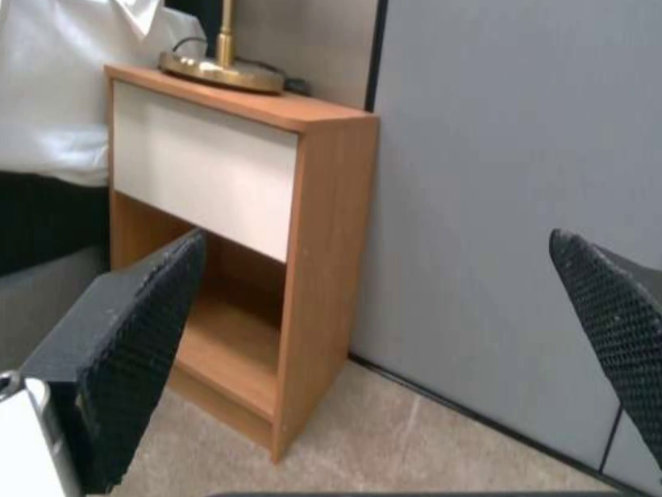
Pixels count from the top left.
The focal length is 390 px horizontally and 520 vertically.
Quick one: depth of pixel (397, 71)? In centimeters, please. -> 76.8 centimeters
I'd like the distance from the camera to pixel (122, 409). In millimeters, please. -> 84 millimeters
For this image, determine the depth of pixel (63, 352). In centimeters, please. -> 7.6 centimeters
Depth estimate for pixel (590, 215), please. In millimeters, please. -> 683 millimeters
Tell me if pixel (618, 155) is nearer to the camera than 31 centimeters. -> no
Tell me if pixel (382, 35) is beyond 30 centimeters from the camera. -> yes
